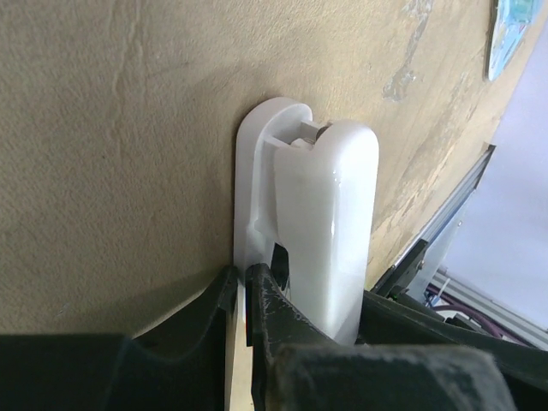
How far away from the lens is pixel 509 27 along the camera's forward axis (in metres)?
0.295

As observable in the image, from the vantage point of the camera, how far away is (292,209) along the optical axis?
4.46 inches

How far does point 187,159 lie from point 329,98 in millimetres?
70

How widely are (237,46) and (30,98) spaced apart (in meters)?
0.053

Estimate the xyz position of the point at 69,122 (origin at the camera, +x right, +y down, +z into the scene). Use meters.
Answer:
(-0.043, -0.017, 0.075)

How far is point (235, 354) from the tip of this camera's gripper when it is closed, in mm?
74

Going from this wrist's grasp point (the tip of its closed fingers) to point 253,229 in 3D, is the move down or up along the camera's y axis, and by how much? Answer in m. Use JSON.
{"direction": "up", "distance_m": 0.018}

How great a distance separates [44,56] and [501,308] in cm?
78.1

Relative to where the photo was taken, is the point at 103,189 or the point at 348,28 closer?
the point at 103,189

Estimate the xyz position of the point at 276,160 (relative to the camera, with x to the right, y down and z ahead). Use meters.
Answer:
(0.001, -0.013, 0.109)

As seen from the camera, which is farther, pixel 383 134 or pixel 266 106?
pixel 383 134

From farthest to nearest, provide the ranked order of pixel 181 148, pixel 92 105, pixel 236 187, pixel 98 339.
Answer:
pixel 236 187 → pixel 181 148 → pixel 92 105 → pixel 98 339

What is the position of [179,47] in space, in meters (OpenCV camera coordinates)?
(-0.022, -0.037, 0.087)

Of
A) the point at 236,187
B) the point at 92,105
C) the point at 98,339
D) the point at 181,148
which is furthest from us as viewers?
the point at 236,187

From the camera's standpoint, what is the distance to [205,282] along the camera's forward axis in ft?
0.467

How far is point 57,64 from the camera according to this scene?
0.226ft

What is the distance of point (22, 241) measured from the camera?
0.260ft

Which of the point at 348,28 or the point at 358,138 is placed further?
the point at 348,28

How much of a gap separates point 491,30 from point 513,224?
0.407 m

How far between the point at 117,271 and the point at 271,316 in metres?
0.048

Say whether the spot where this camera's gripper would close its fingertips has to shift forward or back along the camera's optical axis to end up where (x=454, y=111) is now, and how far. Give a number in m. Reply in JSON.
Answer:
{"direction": "forward", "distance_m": 0.158}

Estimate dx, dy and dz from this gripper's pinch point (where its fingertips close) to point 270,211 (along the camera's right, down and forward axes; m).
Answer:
(0.009, -0.025, -0.022)

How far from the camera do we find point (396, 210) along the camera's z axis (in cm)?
31.4

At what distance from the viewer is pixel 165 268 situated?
12.0 cm

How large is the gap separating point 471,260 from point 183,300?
0.672 metres

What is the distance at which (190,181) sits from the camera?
11.1 centimetres

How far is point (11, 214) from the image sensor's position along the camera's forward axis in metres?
0.075
